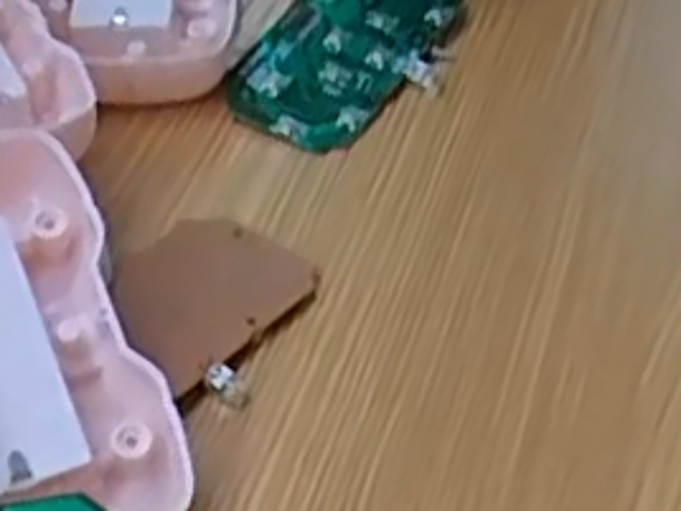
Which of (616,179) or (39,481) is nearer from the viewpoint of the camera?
(39,481)

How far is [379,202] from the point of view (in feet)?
1.083

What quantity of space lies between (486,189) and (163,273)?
82 mm

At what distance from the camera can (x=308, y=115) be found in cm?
35.0

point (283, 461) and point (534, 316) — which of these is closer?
point (283, 461)

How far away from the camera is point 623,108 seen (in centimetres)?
36.8

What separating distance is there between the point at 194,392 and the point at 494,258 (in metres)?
0.078

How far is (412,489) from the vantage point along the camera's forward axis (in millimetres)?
277

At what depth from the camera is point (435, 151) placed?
1.135 feet

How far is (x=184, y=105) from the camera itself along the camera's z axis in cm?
35.4

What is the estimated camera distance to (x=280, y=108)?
1.154 feet

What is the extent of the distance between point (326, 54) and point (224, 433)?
0.122 metres

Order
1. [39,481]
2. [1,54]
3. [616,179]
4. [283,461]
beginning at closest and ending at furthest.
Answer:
1. [39,481]
2. [283,461]
3. [1,54]
4. [616,179]

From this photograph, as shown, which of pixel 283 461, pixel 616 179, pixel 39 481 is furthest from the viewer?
pixel 616 179

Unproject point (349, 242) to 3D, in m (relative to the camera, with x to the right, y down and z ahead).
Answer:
(0.002, -0.003, 0.319)

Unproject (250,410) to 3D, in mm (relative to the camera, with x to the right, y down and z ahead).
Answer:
(-18, 31, 284)

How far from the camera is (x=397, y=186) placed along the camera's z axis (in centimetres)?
33.4

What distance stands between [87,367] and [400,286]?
76 millimetres

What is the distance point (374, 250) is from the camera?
318mm

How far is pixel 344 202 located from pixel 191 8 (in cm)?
8.4

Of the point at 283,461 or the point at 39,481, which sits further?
the point at 283,461

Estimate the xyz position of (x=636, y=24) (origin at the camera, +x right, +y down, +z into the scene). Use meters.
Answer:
(0.082, -0.064, 0.394)

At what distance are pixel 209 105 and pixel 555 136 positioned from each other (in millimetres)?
88
